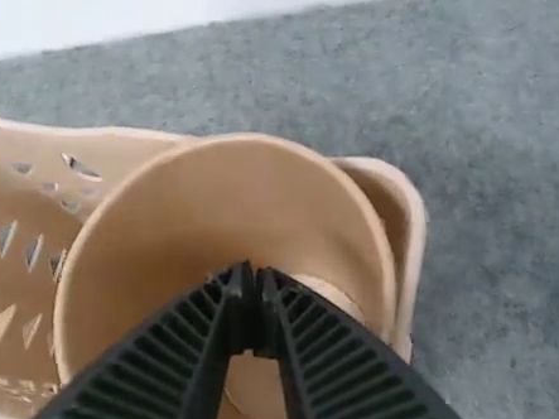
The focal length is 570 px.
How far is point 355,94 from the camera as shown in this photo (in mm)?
345

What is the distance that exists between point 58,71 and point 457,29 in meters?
0.269

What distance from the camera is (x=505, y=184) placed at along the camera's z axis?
296 millimetres

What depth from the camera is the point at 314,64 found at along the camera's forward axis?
36.0cm

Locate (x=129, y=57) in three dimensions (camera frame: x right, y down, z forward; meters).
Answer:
(-0.103, -0.104, 0.390)

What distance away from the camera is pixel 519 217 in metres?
0.286

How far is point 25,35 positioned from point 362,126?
9.94 inches

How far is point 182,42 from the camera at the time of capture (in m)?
0.387

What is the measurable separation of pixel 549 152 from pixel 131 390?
0.272 meters

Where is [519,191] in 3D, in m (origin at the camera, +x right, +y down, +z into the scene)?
(0.125, -0.010, 0.293)

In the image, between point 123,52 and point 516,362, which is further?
point 123,52

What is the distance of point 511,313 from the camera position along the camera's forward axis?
0.871 feet

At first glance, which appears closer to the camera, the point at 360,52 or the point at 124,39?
the point at 360,52

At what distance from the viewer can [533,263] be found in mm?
274

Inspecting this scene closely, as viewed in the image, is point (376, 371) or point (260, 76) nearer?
point (376, 371)

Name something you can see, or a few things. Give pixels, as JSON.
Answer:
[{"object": "brown paper cup", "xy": [221, 213]}]

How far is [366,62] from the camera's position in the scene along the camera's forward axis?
1.161ft

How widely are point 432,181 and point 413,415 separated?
234 millimetres
